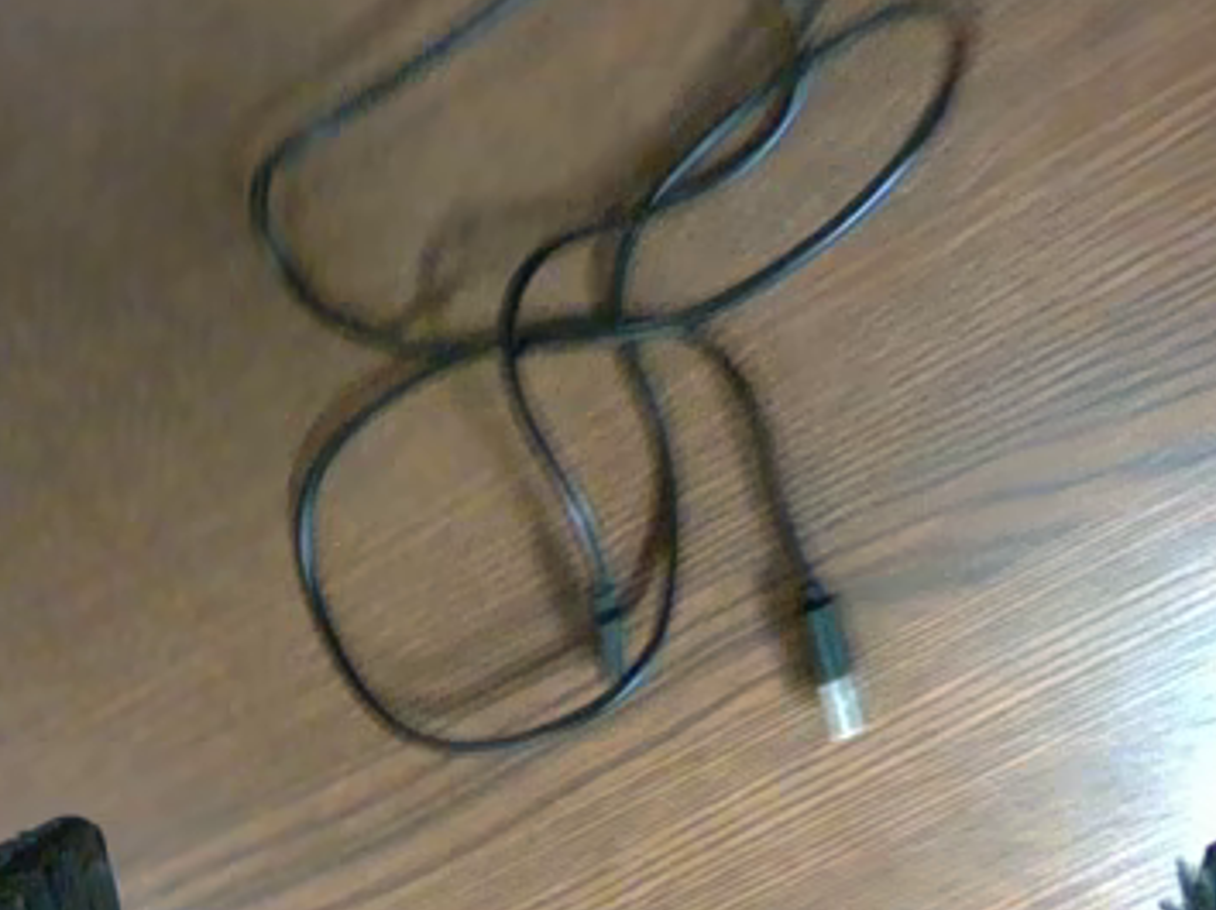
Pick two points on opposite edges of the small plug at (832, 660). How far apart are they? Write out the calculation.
Physical size ≈ 3.4 cm
Endpoints: (818, 590), (848, 738)
Size in the image = √((848 − 818)² + (738 − 590)²) = 151 px
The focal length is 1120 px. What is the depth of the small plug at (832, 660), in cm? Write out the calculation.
Distance from the camera = focal length × physical size / size in the image = 1120 × 3.4 / 151 = 25.2 cm
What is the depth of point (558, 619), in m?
0.25
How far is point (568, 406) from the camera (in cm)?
24.4
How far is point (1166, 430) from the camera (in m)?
0.24
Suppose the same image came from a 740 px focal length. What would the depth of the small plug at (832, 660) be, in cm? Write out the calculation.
Distance from the camera = focal length × physical size / size in the image = 740 × 3.4 / 151 = 16.7 cm
